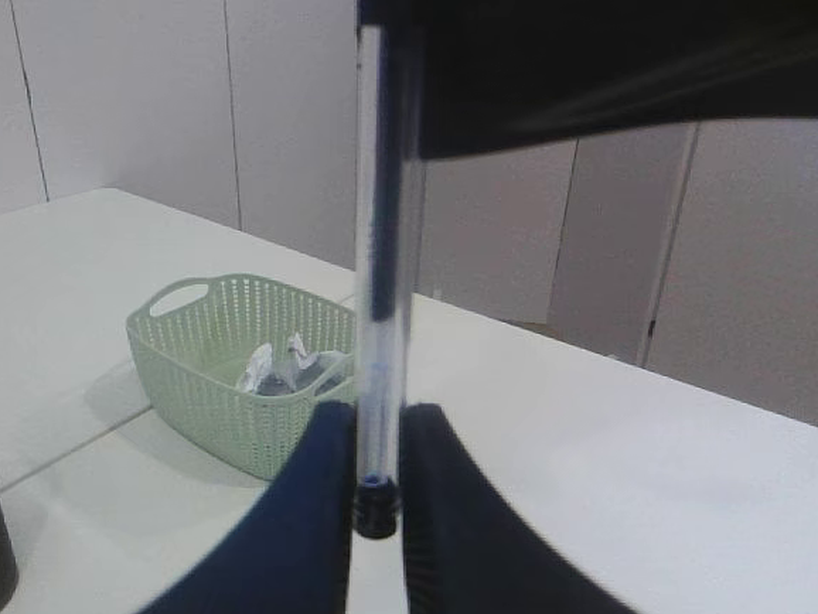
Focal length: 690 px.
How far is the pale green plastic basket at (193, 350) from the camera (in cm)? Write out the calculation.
Real size: about 17.1 cm
Edges: (172, 425), (306, 293)
Size in the image = sqrt((306 - 172)^2 + (425 - 293)^2) = 188 px
Depth = focal length * real size / size in the image = 690 * 17.1 / 188 = 62.8 cm
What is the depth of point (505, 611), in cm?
6.4
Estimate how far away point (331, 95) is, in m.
1.681
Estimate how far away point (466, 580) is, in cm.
7.0
